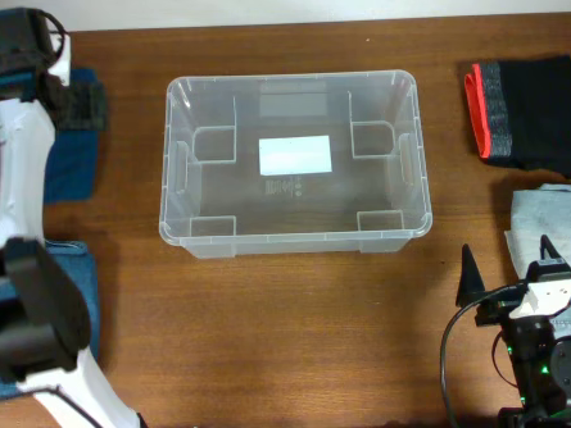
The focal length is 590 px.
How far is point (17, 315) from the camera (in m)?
0.503
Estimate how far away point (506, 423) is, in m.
0.705
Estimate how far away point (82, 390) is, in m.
0.567
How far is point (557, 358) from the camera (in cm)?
60.3
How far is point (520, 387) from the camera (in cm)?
68.4
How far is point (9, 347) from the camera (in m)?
0.499
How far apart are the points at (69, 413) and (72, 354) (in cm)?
9.5
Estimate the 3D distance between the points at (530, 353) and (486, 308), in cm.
6.9
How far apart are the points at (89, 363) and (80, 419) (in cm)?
5.8
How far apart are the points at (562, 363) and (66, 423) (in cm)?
51.0
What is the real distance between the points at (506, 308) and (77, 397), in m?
0.482
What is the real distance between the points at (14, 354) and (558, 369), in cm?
51.9
